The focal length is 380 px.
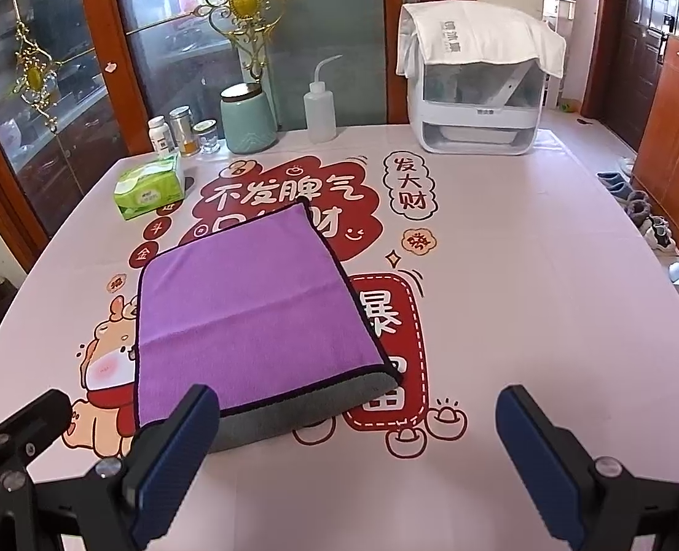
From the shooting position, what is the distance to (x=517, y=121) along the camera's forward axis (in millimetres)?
619

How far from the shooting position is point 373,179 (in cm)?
65.2

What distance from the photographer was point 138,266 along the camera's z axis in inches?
21.69

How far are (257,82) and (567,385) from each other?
2.564ft

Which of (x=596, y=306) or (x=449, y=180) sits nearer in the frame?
(x=596, y=306)

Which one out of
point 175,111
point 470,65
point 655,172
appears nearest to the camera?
point 470,65

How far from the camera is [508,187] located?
612mm

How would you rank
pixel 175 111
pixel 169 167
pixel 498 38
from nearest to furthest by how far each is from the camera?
pixel 498 38 → pixel 169 167 → pixel 175 111

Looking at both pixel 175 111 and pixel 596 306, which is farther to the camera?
pixel 175 111

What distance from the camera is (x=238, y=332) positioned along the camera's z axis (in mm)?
439

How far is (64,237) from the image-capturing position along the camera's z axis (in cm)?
64.7

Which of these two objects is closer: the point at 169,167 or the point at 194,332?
the point at 194,332

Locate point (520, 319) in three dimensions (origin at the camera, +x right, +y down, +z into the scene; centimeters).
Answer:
(22.0, 5.3, 41.9)

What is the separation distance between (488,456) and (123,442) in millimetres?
392

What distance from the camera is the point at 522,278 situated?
1.523ft

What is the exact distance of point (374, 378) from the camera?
364 mm

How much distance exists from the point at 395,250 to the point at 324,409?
252 mm

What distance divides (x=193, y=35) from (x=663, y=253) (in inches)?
85.29

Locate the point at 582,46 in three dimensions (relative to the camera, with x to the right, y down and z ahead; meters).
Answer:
(2.064, -2.015, 2.299)

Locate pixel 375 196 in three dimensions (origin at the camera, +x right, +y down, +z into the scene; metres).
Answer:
(0.060, -0.131, 0.615)

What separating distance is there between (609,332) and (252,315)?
1.503 ft

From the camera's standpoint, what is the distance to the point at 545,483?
0.248 ft

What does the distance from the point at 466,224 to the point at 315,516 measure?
1.477ft
